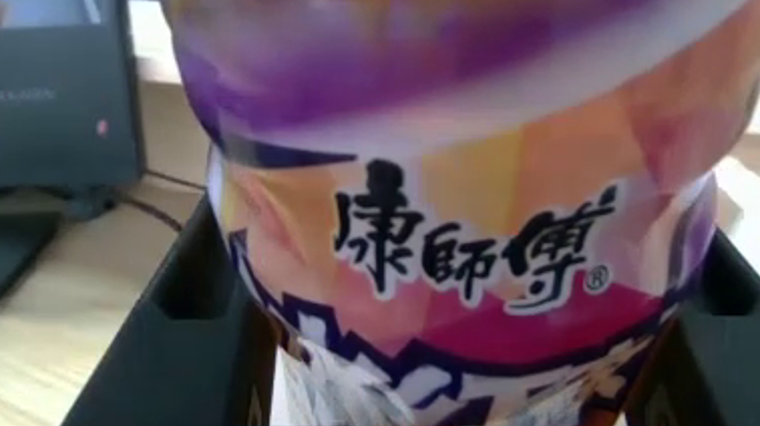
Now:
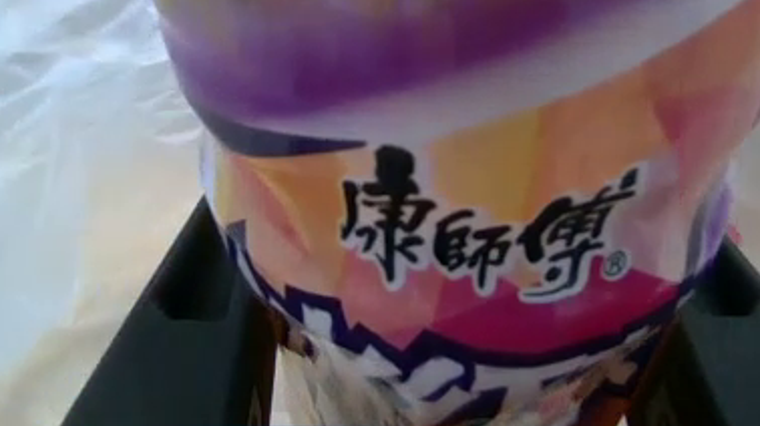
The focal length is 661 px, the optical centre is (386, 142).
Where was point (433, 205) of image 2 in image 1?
moved
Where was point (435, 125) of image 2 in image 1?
moved
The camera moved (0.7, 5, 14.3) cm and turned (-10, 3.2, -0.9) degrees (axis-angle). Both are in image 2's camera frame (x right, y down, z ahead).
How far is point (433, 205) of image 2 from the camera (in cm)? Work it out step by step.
Same point in image 1: it moved, so can't triangulate
Estimated depth ≈ 6.0 cm
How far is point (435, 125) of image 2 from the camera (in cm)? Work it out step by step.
Same point in image 1: it moved, so can't triangulate
Estimated depth ≈ 5.5 cm
